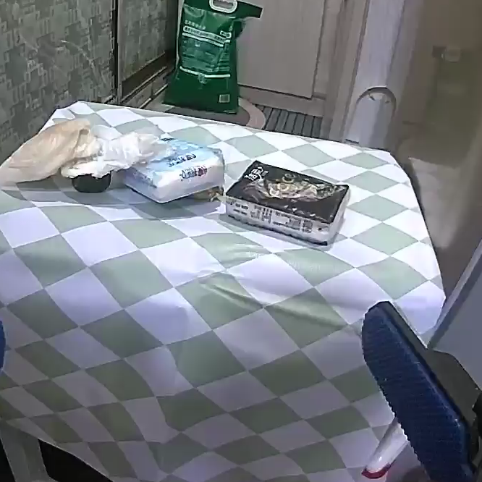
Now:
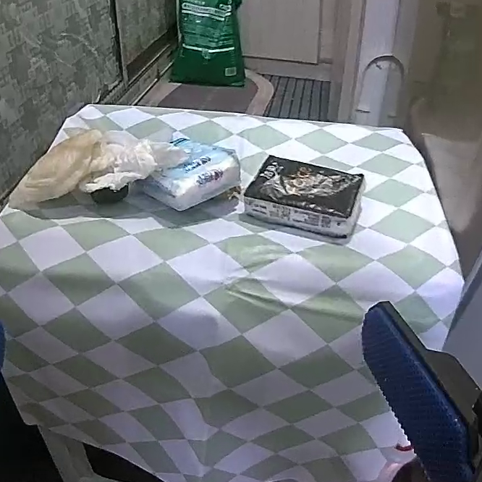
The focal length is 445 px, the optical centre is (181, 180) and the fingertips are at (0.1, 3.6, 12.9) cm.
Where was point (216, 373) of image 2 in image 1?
[183, 370]
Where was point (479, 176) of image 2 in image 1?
[463, 198]
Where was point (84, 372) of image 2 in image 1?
[46, 360]
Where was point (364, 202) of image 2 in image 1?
[347, 213]
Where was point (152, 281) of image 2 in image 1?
[125, 268]
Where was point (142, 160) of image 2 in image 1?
[127, 150]
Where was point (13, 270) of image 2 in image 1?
out of view
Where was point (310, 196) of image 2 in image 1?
[293, 200]
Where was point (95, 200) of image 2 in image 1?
[76, 188]
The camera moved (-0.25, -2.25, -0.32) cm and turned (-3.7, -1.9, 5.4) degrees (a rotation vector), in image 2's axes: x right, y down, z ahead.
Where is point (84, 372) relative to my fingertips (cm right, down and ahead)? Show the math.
Same point in image 1: (46, 360)
Lens distortion: large, but it mostly cancels out here
Without the rotation = (46, 360) rotated by (3.7, 1.9, -5.4) degrees = (81, 337)
Disparity in y = 337 - 372 = -35 px
Pixels from centre = 337 - 180 = 157 px
Depth = (focal length * move down - pixels from centre * move ahead) / disparity = (445 * (-2.25) - 157 * (-0.32)) / (-35) = (-1001.25 - (-50.24)) / (-35) = -951.01 / (-35) = 27.2 cm
Right of the camera ≈ -6.5 cm
Down from the camera ≈ 12.7 cm
Offset = (right, down, depth) - fingertips = (-6.5, 12.7, 27.2) - (0.1, 3.6, 12.9) = (-6.6, 9.1, 14.3) cm
Is that point where the fingertips would close? no
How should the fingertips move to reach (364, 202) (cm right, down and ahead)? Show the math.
Same point in image 1: (347, 213)
Lens distortion: large, but it mostly cancels out here
Without the rotation = (347, 213) rotated by (3.7, 1.9, -5.4) degrees = (365, 168)
Disparity in y = 168 - 202 = -34 px
Pixels from centre = 168 - 180 = -12 px
Depth = (focal length * move down - pixels from centre * move ahead) / disparity = (445 * (-2.25) - (-12) * (-0.32)) / (-34) = (-1001.25 - 3.84) / (-34) = -1005.09 / (-34) = 29.6 cm
Right of the camera ≈ 12.9 cm
Down from the camera ≈ 1.5 cm
Offset = (right, down, depth) - fingertips = (12.9, 1.5, 29.6) - (0.1, 3.6, 12.9) = (12.8, -2.1, 16.7) cm
Is that point where the fingertips would close? no
